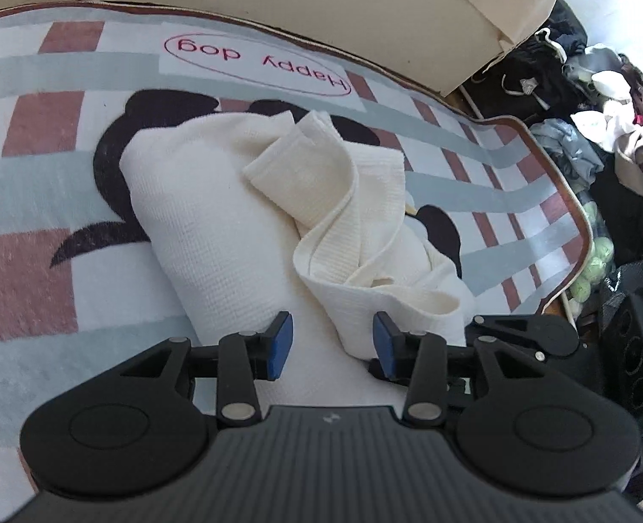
Comparing how far the spot at 558,165 and the white waffle-knit garment near 224,221 are from the camera, the nearer is the white waffle-knit garment near 224,221.
The picture puts the spot at 118,161 at a depth of 0.199 m.
Between the spot at 380,62 and the spot at 237,60, the lens is nearest to the spot at 237,60.
The spot at 238,354 lies at roughly 0.091 m from the camera.
The camera is separated from the spot at 73,145 by 0.179 m.
The real-world distance between the spot at 558,165 and the white waffle-knit garment near 224,221 is approximately 0.870 m.
The picture puts the spot at 517,260 at a depth of 0.578 m.
